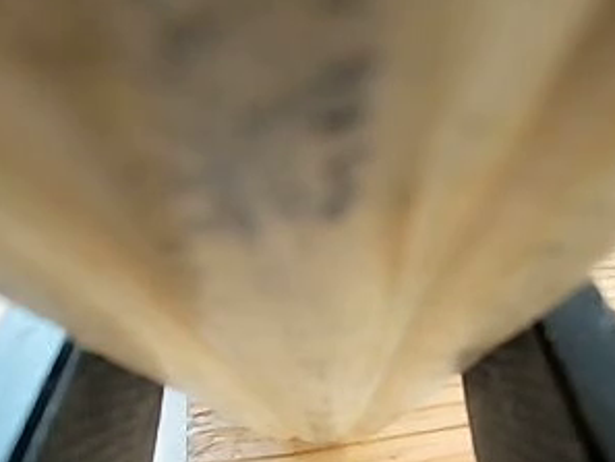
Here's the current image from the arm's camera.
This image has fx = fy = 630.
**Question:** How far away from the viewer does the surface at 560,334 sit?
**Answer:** 6.7 cm

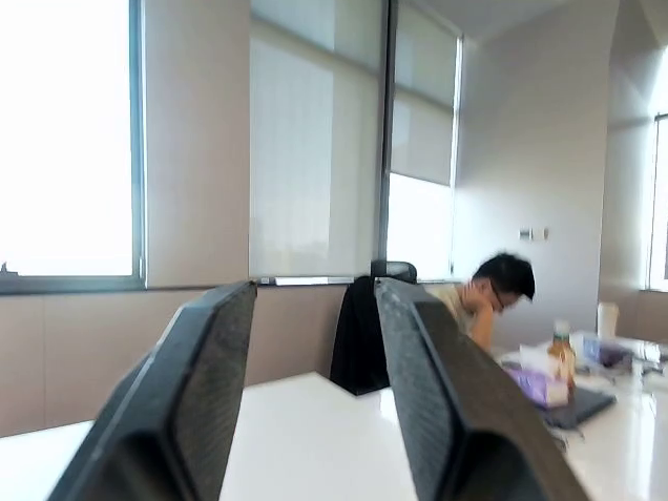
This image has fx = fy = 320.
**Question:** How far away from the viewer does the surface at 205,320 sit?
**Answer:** 6.7 cm

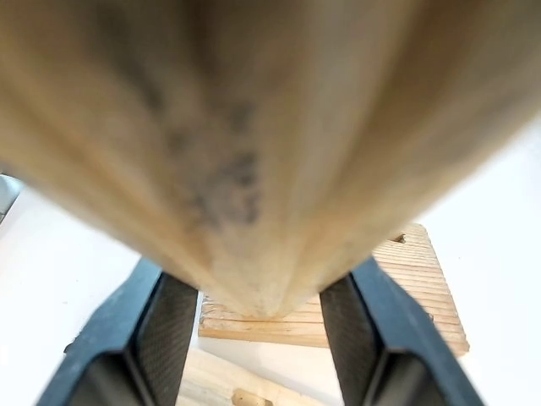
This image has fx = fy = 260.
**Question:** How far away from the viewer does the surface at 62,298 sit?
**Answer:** 18.7 cm

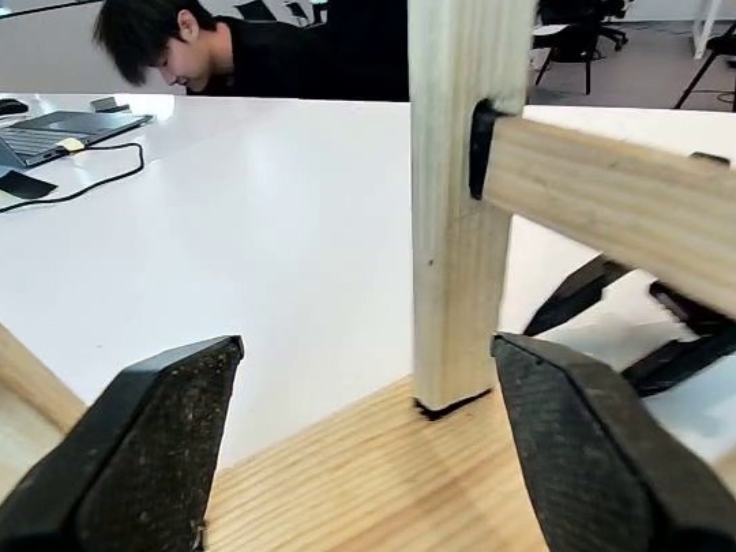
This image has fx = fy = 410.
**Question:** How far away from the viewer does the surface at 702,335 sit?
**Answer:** 19.6 cm

